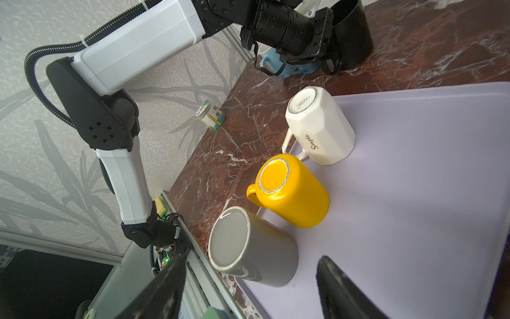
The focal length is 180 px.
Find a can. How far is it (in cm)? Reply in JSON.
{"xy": [209, 114], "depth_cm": 68.5}
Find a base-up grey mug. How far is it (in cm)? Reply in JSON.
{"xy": [252, 249], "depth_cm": 21.0}
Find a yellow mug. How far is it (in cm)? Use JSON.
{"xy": [287, 191], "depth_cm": 22.8}
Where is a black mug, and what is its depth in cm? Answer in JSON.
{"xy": [351, 47], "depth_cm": 36.1}
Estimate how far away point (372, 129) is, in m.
0.292
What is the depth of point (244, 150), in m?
0.517
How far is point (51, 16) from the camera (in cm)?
53.2
